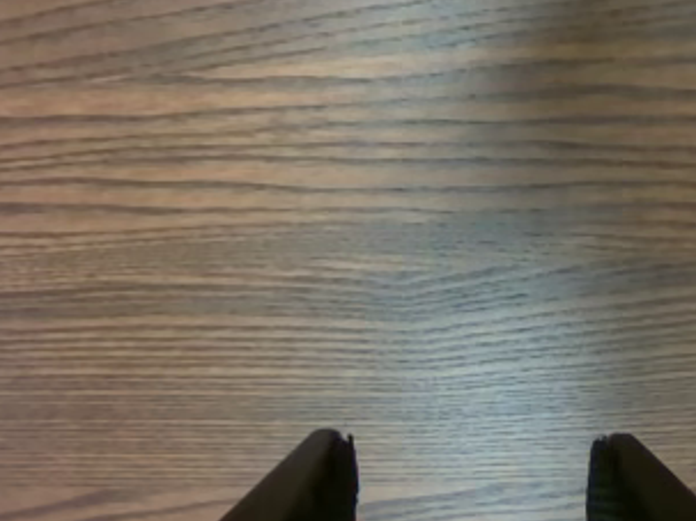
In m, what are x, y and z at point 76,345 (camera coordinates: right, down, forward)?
(-0.098, 0.031, 0.298)

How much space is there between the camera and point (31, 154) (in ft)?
0.88

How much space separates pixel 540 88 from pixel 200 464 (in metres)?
0.20

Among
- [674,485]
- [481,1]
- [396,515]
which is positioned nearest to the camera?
[674,485]

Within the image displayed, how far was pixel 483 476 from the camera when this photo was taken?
0.922 feet

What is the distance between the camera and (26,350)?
305 millimetres

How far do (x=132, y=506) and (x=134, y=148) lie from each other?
155 mm

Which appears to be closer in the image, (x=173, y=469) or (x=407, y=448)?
(x=407, y=448)

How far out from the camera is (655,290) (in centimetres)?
23.2

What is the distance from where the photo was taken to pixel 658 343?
0.24 m

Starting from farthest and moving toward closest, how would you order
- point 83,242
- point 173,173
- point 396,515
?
point 396,515 > point 83,242 > point 173,173

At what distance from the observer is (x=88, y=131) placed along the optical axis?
0.26 meters

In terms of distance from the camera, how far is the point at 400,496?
0.29m

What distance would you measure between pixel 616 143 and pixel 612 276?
45 mm

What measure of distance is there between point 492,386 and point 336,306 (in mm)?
62

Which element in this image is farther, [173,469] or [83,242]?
[173,469]

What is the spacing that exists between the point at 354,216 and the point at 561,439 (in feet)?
0.36

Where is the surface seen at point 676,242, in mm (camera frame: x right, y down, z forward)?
(104, -5, 224)

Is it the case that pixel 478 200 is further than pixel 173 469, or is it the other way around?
pixel 173 469

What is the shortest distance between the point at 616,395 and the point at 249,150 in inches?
5.90

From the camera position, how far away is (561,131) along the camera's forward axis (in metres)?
0.22

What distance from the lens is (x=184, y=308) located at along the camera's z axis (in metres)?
0.28

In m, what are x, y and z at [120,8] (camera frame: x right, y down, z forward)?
(-0.069, -0.078, 0.236)
